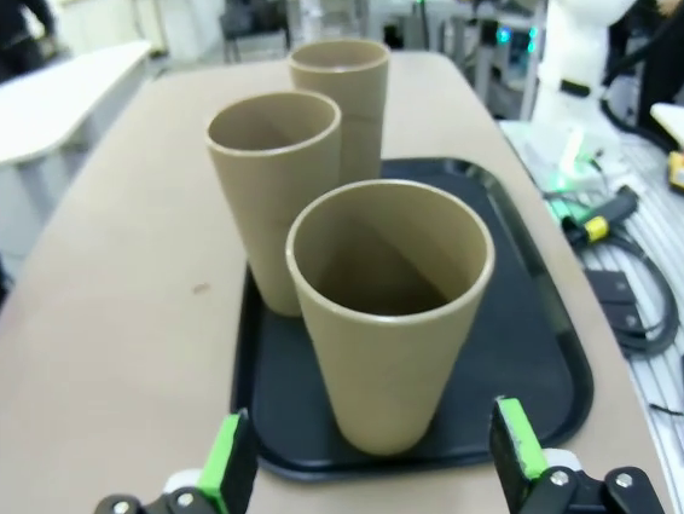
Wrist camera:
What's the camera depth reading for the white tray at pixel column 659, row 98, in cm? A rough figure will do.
I don't see a white tray.
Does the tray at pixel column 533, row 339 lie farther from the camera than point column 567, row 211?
No.
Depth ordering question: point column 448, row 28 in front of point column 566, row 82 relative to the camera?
No.
